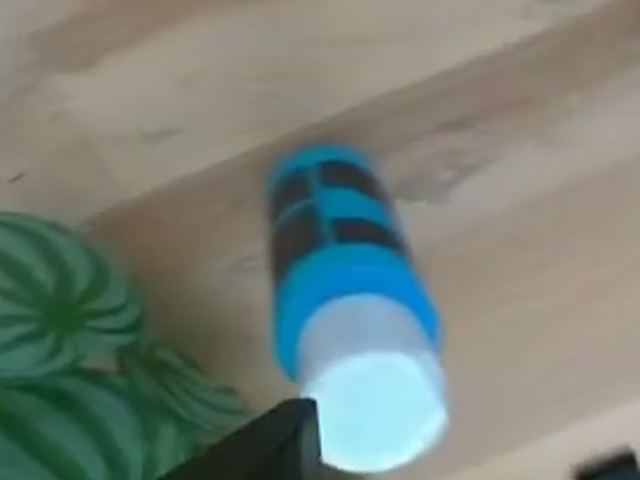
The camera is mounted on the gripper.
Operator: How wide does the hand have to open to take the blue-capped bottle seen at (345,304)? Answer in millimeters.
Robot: around 32 millimeters
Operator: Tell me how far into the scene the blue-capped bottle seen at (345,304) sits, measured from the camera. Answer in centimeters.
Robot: around 14.3 centimeters
